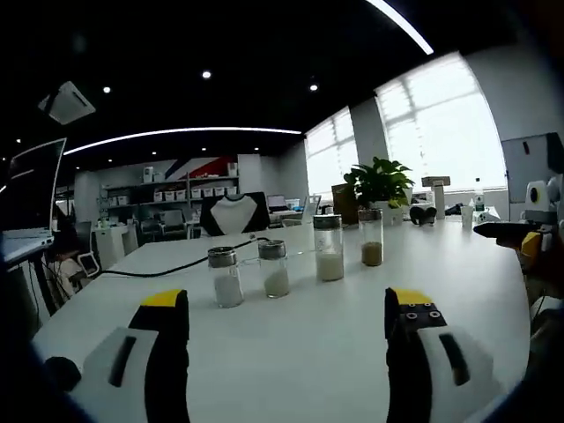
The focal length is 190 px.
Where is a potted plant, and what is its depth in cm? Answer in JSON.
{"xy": [379, 184], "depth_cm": 87.0}
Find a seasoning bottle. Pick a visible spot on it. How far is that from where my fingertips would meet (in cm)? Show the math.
Where the fingertips would meet: at (284, 281), depth ≈ 12.4 cm
Seasoning bottle: at (328, 226), depth ≈ 31.5 cm
Ahead = object depth − fingertip depth = 31.5 − 12.4 = 19.1 cm
Right of the fingertips ≈ 7.2 cm
Down from the fingertips ≈ -2.2 cm
Distance = √(ahead² + right² + down²) = √(19.1² + 7.2² + (-2.2)²) = 20.5 cm
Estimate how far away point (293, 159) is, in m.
4.90
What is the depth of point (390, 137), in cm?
228.2
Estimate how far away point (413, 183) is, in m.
0.81
